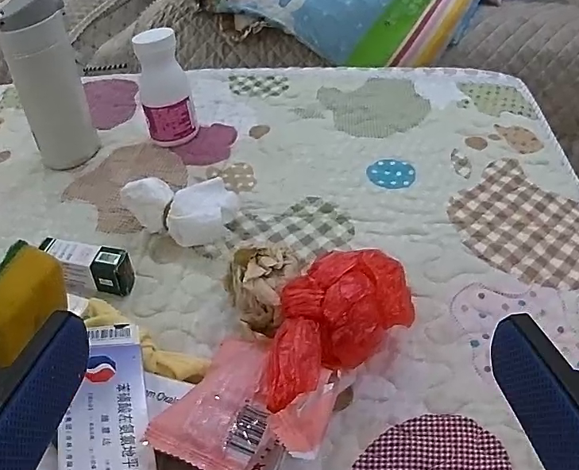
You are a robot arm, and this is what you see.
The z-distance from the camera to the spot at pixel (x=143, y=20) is 108.8 cm.
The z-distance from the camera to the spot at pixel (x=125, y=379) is 23.6 cm.
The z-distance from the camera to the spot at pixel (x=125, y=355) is 24.7 cm.
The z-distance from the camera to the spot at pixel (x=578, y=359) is 25.9 cm.
